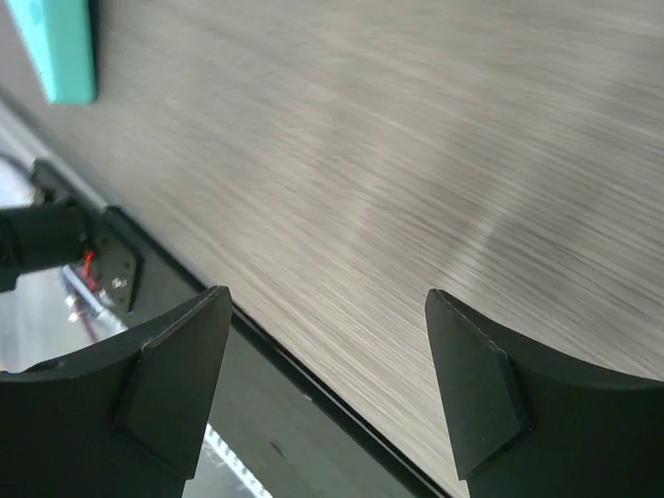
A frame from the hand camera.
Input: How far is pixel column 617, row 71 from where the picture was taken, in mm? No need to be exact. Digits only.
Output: 144
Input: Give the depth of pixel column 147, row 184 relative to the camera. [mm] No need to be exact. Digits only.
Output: 332
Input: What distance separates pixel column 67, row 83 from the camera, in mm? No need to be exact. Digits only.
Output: 326
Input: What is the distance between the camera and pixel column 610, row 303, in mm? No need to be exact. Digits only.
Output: 160
